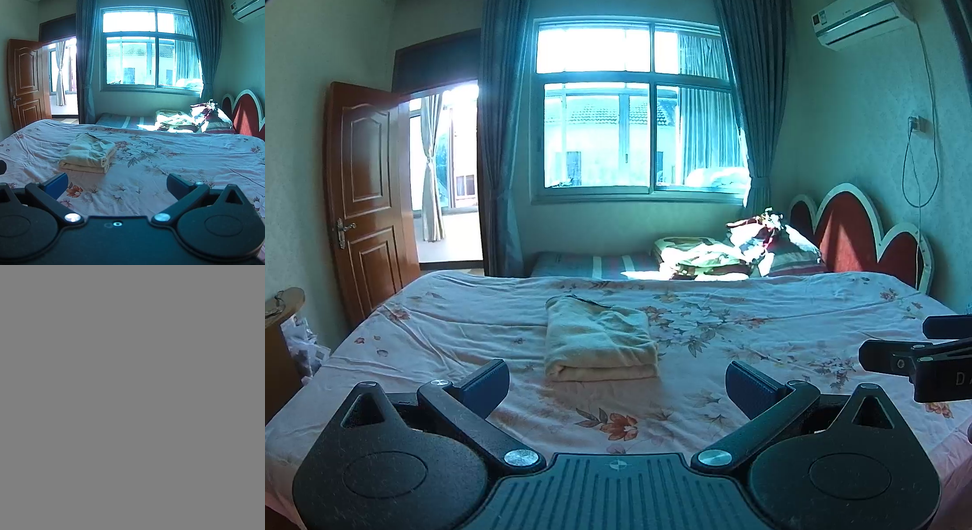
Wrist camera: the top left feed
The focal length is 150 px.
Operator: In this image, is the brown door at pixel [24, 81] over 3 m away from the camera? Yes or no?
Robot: No
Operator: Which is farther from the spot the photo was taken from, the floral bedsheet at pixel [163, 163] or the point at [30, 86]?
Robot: The point at [30, 86]
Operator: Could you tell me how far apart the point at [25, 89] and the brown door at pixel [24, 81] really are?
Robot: 0.14 m
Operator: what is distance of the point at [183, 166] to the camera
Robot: 0.63 m
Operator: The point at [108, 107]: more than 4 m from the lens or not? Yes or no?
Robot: No
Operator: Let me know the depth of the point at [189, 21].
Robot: 1.93 m
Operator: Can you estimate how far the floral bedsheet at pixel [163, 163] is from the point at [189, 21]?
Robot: 2.55 m
